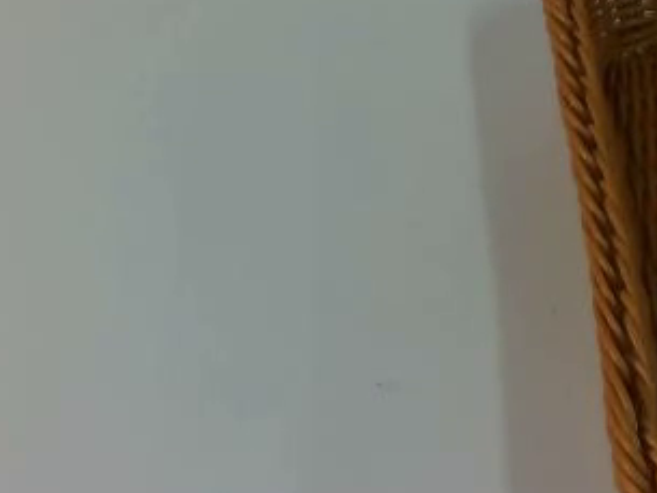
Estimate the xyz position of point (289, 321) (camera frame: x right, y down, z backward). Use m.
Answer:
(-0.014, 0.028, -0.489)

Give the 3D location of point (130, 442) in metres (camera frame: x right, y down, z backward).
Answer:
(-0.069, 0.068, -0.459)

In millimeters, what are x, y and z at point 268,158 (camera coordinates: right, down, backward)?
(-25, -36, -543)

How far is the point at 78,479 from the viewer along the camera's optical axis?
17.72 inches

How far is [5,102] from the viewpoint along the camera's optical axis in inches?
22.44

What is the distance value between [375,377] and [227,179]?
0.11 m

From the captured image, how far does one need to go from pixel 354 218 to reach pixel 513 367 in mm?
91

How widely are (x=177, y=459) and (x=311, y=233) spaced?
11.0 centimetres

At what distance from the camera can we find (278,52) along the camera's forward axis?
0.58 meters

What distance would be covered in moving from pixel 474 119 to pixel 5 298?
0.20 metres

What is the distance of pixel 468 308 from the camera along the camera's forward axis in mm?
490

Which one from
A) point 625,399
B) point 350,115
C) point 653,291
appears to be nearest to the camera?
point 625,399

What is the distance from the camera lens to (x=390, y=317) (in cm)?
48.9

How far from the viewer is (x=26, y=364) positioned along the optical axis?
0.48m

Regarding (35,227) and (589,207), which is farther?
(35,227)

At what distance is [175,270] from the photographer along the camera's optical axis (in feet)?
1.66

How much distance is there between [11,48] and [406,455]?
27.2 cm

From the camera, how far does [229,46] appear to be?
588 mm

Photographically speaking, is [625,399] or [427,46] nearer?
[625,399]

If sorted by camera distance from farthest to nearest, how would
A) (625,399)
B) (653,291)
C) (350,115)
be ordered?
(350,115)
(653,291)
(625,399)

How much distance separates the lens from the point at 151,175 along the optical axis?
54.0 cm

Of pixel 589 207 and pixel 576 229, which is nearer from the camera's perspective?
pixel 589 207

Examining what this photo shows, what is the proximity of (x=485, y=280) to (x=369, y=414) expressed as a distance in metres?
0.07
